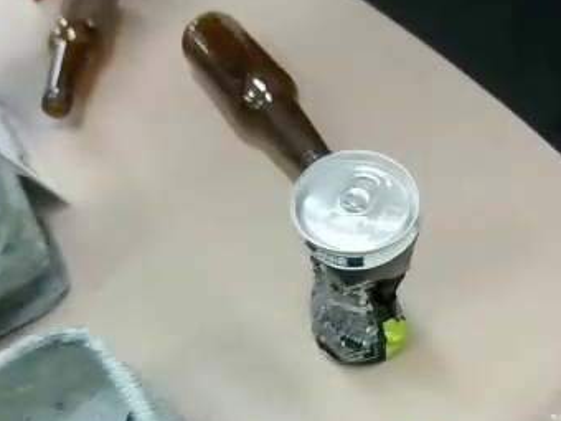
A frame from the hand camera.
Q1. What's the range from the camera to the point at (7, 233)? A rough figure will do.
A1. 327 millimeters

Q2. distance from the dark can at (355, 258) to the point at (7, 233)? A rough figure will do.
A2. 209 millimeters

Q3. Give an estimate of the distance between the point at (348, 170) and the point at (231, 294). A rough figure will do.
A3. 147 millimeters

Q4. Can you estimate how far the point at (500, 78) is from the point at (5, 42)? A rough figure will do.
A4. 509 millimeters

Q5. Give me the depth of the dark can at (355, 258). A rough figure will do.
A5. 242 millimeters

